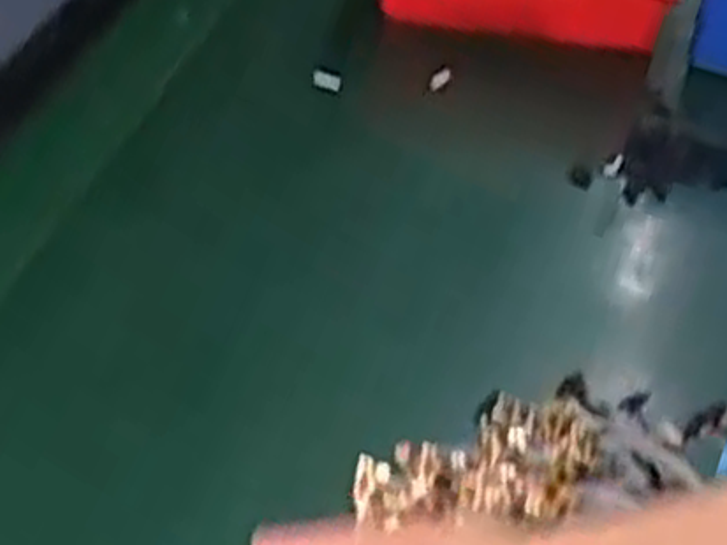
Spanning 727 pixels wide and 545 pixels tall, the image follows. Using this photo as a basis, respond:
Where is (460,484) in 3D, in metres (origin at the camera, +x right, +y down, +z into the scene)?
(0.026, 0.055, 0.362)

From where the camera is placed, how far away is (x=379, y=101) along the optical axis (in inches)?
19.88

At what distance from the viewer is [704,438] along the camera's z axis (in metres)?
0.375

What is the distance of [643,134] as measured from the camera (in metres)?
0.504

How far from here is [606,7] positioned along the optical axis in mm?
502

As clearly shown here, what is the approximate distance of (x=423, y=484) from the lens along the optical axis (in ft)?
1.179

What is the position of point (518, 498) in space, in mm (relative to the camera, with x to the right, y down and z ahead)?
(40, 58, 354)

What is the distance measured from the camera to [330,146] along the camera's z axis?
1.667ft

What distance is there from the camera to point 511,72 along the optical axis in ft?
1.719

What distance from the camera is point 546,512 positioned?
0.351 metres

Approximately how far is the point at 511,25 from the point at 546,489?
0.750 ft

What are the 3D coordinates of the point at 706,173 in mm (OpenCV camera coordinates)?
(124, -36, 488)

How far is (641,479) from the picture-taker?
36.4 cm
